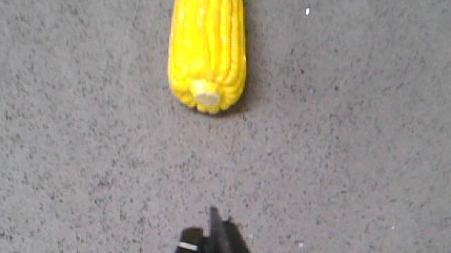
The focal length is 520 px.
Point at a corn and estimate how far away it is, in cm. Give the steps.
Pixel: (207, 42)
Edges: (172, 21), (243, 21)
Size in pixels = 243 - 172 = 71 px
Actual size: about 4.7 cm
Depth = focal length * actual size / size in pixels = 520 * 4.7 / 71 = 34.4 cm
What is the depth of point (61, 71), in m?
0.373
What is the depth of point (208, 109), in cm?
33.4
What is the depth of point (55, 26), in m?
0.402
